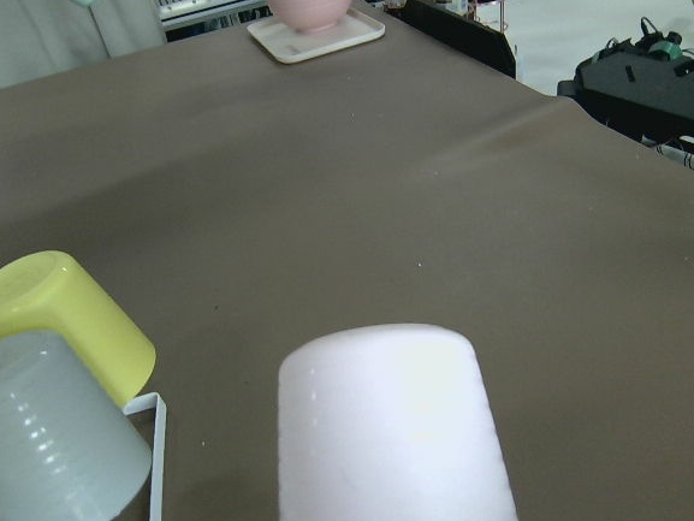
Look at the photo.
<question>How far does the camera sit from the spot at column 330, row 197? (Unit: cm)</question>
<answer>Approximately 62.8 cm.</answer>
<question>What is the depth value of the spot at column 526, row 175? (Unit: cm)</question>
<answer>Its depth is about 59.6 cm.</answer>
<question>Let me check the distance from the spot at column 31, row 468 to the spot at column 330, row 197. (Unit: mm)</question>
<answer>Roughly 435 mm.</answer>
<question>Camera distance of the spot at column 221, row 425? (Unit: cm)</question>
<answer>40.3 cm or so.</answer>
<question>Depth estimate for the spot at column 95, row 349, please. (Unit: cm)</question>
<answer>Roughly 30.6 cm from the viewpoint.</answer>
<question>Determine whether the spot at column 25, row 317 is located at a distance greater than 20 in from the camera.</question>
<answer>no</answer>
